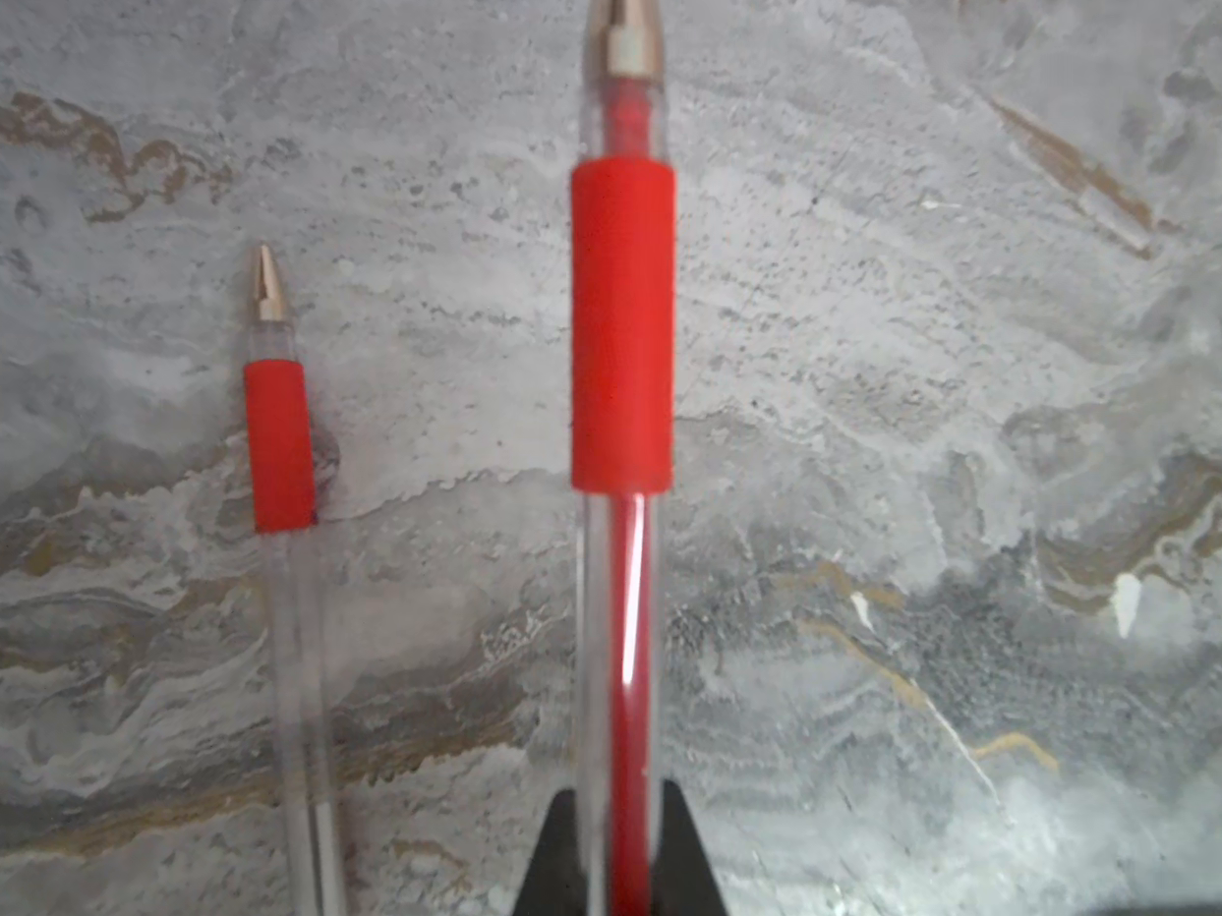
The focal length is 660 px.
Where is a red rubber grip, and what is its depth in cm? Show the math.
Pixel: (275, 377)
Endpoints: (272, 360), (288, 530)
Apparent span = √((288 - 272)² + (530 - 360)²) = 171 px
Real span ≈ 2.9 cm
Depth = focal length · real span / apparent span = 660 · 2.9 / 171 = 11.2 cm
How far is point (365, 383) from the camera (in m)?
0.130
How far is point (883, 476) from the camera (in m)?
0.141
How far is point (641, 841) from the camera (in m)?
0.073
